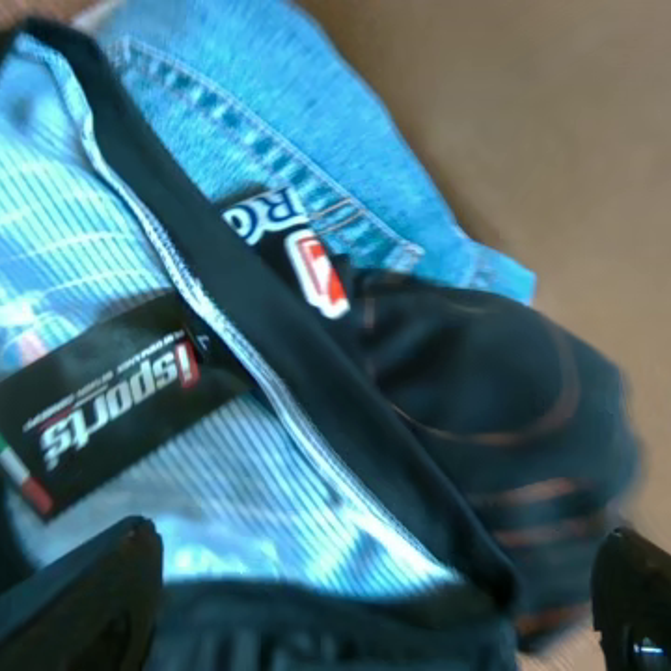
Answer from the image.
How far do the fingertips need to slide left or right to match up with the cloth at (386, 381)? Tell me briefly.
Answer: Roughly 0.002 m to the right.
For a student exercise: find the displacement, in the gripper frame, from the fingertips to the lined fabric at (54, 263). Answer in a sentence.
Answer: Travel 0.072 m to the left, 0.028 m up and 0.056 m forward.
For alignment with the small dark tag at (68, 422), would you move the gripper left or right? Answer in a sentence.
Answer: Pretty sure it's left.
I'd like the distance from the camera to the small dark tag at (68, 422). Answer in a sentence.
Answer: It's about 0.128 m away.
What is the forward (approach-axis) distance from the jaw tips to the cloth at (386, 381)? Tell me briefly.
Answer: About 0.059 m along the axis.
